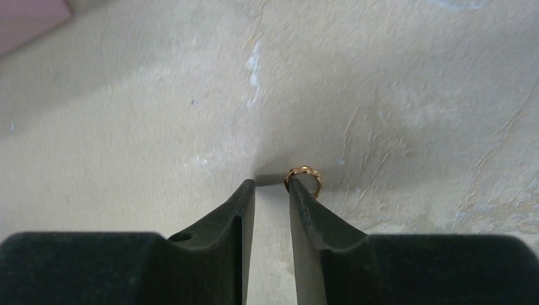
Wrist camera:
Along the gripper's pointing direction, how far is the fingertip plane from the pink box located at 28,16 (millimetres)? 47 millimetres
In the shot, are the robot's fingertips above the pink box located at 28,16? no
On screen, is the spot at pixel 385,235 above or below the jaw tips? below
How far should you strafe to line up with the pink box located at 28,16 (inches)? left by 4.4 inches
